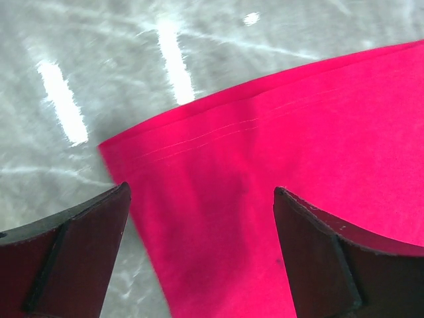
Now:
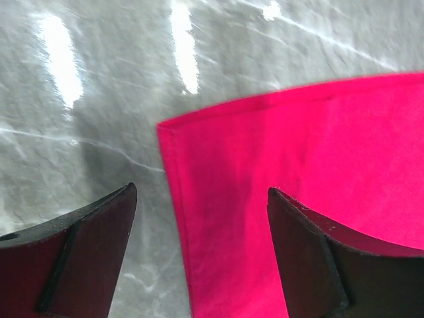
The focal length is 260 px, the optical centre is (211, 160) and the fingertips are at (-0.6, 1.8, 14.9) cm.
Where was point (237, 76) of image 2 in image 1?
[164, 91]
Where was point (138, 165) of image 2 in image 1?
[90, 183]
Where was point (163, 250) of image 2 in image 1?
[131, 257]
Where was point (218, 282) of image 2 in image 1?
[189, 282]
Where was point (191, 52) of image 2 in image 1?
[117, 77]
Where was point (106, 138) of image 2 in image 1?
[57, 163]
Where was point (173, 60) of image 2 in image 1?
[103, 88]
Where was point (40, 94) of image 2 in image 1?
out of view
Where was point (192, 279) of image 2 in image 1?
[164, 282]
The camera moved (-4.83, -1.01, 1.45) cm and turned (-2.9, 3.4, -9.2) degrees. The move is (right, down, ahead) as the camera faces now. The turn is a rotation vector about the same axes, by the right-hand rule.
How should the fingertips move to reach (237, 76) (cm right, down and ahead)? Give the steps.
In image 1: (164, 91)
Lens distortion: small
With the camera's turn undone = (164, 91) rotated by (2.9, -3.4, 9.2) degrees = (160, 68)
Parallax in x = 160 - 237 = -77 px
Pixels from centre = 160 - 211 = -51 px
Depth = (focal length · move right - pixels from centre · move ahead) / parallax = (260 · (-4.83) - (-51) · 1.45) / (-77) = (-1255.8 - (-73.95)) / (-77) = -1181.85 / (-77) = 15.3 cm
Right of the camera = (x - centre x) · depth / focal length = (237 - 211) · 15.3 / 260 = 1.5 cm
Down from the camera = (y - centre y) · depth / focal length = (76 - 160) · 15.3 / 260 = -4.9 cm
Offset = (right, down, depth) - fingertips = (1.5, -4.9, 15.3) - (-0.6, 1.8, 14.9) = (2.1, -6.7, 0.4) cm
Would the fingertips close on that exact spot? no
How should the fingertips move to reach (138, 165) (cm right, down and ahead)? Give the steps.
In image 1: (90, 183)
Lens distortion: small
With the camera's turn undone = (90, 183) rotated by (2.9, -3.4, 9.2) degrees = (70, 149)
Parallax in x = 70 - 138 = -68 px
Pixels from centre = 70 - 211 = -141 px
Depth = (focal length · move right - pixels from centre · move ahead) / parallax = (260 · (-4.83) - (-141) · 1.45) / (-68) = (-1255.8 - (-204.45)) / (-68) = -1051.35 / (-68) = 15.5 cm
Right of the camera = (x - centre x) · depth / focal length = (138 - 211) · 15.5 / 260 = -4.4 cm
Down from the camera = (y - centre y) · depth / focal length = (165 - 160) · 15.5 / 260 = 0.3 cm
Offset = (right, down, depth) - fingertips = (-4.4, 0.3, 15.5) - (-0.6, 1.8, 14.9) = (-3.8, -1.5, 0.6) cm
Would the fingertips close on that exact spot? maybe
